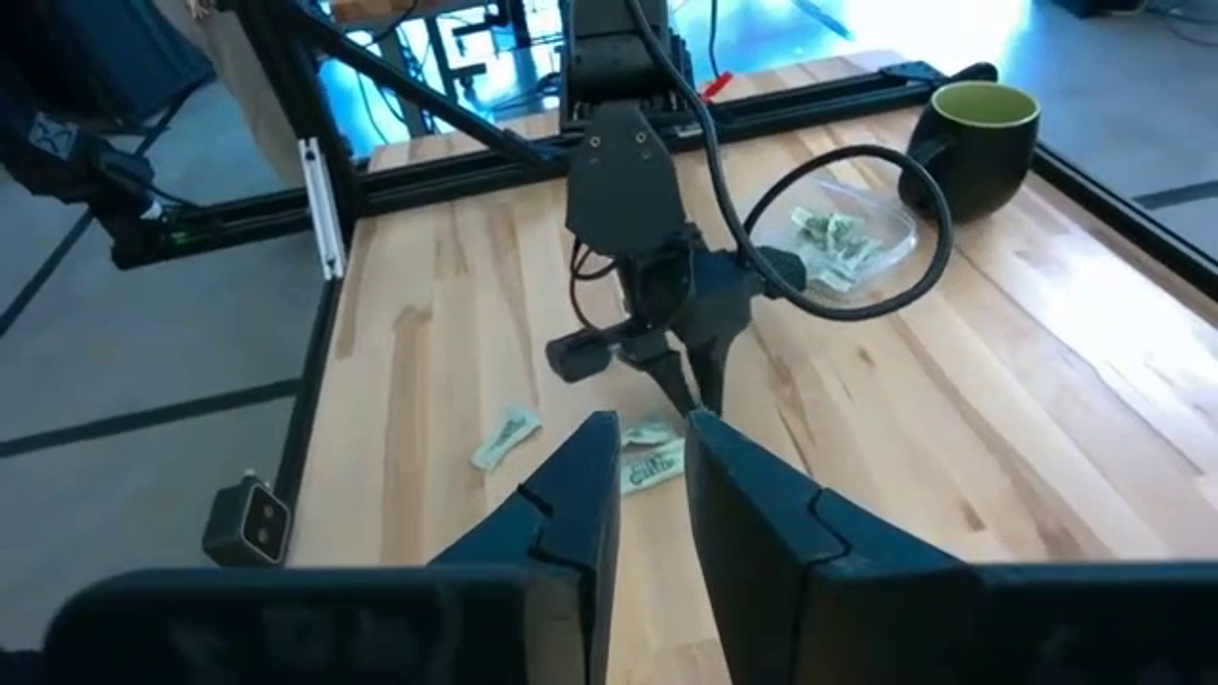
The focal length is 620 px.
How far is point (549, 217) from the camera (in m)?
0.69
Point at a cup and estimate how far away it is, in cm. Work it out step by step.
Position in the image: (979, 124)
Edge pixels: (920, 122), (1024, 174)
Span in the image = sqrt((1024 - 920)^2 + (174 - 122)^2) = 116 px
True span: about 10.0 cm
Distance from the camera = focal length * true span / span in the image = 620 * 10.0 / 116 = 53.4 cm
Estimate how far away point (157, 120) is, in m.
3.38
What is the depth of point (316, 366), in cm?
56.0
